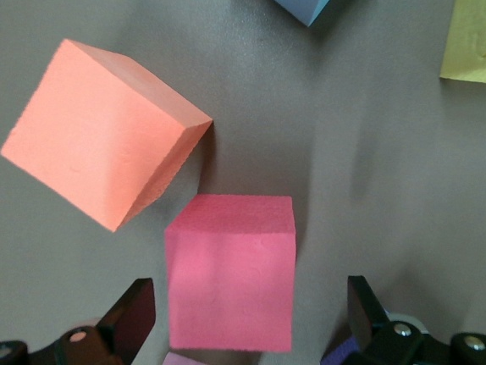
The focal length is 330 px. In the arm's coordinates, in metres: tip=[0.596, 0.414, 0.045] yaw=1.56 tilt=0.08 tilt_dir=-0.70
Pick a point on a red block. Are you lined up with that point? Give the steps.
Red block: pixel (230, 244)
Spot straight below the gripper: (251, 282)
Offset right in the image ≈ -0.007 m
Offset up in the image ≈ 0.028 m
Image right, in the arm's axes = (cos(yaw), sin(yaw)) = (cos(1.56), sin(1.56)) = (0.011, 1.000)
Image up, in the arm's axes = (-sin(yaw), cos(yaw)) = (-1.000, 0.011)
Move = offset right · image right + offset up · image up = -0.007 · (0.011, 1.000) + 0.028 · (-1.000, 0.011) = (-0.028, -0.007) m
Goal = tip + move = (0.596, 0.414) + (-0.028, -0.007) = (0.568, 0.407) m
Length of the move = √((-0.028)² + (-0.007)²) = 0.029 m
Lined up (within 0.02 m)? 0.029 ≥ 0.02, so no
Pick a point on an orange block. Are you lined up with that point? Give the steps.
Orange block: pixel (104, 132)
Spot straight below the gripper: (251, 282)
Offset right in the image ≈ -0.060 m
Offset up in the image ≈ 0.077 m
Image right, in the arm's axes = (cos(yaw), sin(yaw)) = (cos(1.56), sin(1.56)) = (0.011, 1.000)
Image up, in the arm's axes = (-sin(yaw), cos(yaw)) = (-1.000, 0.011)
Move = offset right · image right + offset up · image up = -0.060 · (0.011, 1.000) + 0.077 · (-1.000, 0.011) = (-0.078, -0.059) m
Goal = tip + move = (0.596, 0.414) + (-0.078, -0.059) = (0.518, 0.355) m
Length of the move = √((-0.078)² + (-0.059)²) = 0.098 m
Lined up (within 0.02 m)? 0.098 ≥ 0.02, so no
